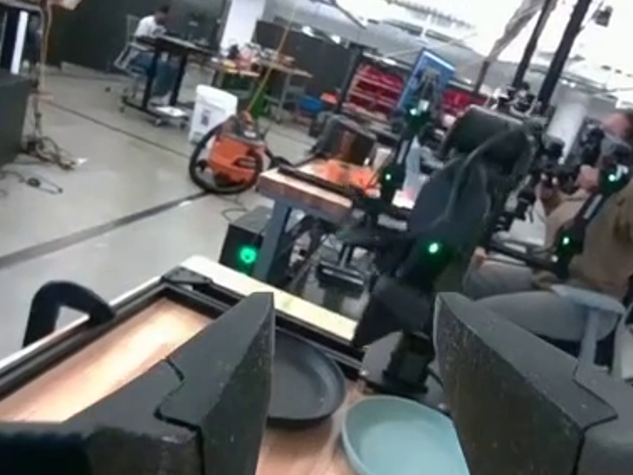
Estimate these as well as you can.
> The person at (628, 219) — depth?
1.76 metres
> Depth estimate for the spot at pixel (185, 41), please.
5.46 metres
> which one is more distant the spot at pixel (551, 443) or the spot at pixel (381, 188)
the spot at pixel (381, 188)
